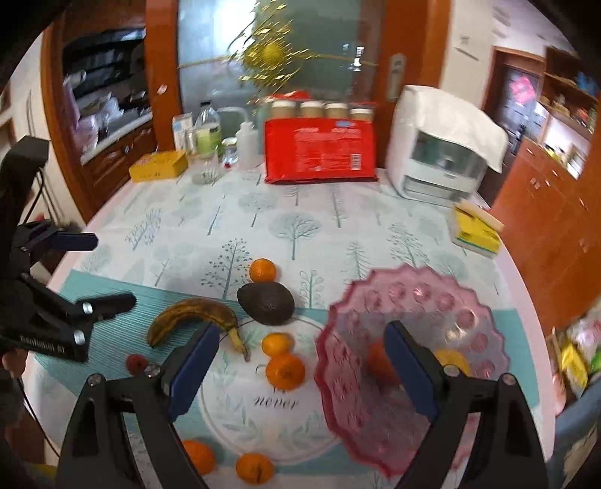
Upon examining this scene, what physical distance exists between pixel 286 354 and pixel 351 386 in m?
0.083

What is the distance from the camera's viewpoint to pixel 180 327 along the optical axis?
0.283 metres

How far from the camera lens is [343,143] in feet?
1.616

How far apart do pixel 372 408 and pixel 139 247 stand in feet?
1.563

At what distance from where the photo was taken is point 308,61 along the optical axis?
463 mm

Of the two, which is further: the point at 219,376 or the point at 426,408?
the point at 219,376

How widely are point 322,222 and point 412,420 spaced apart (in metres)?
0.375

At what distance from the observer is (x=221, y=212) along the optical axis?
0.454 metres

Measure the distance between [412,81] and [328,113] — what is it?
286 millimetres

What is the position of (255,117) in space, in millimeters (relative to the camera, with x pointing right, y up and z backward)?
(-120, 368, -508)

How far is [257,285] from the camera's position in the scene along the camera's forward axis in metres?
0.288

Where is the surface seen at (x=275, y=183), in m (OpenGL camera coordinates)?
(-0.062, 0.184, -0.539)

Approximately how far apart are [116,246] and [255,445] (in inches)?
17.85

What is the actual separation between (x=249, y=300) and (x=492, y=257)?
1.819 ft

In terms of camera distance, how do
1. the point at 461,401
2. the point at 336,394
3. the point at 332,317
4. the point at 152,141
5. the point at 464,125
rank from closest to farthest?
1. the point at 461,401
2. the point at 336,394
3. the point at 332,317
4. the point at 464,125
5. the point at 152,141

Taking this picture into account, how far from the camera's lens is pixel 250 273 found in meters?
0.323

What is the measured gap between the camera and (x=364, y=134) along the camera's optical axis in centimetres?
49.2

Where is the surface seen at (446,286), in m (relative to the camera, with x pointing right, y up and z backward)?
(0.213, -0.041, -0.287)

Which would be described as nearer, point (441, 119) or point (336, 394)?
point (336, 394)

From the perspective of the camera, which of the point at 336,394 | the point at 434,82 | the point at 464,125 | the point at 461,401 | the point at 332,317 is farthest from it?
the point at 434,82

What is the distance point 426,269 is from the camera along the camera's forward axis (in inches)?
11.53

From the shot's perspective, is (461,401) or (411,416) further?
(411,416)

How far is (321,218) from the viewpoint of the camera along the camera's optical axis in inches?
17.99
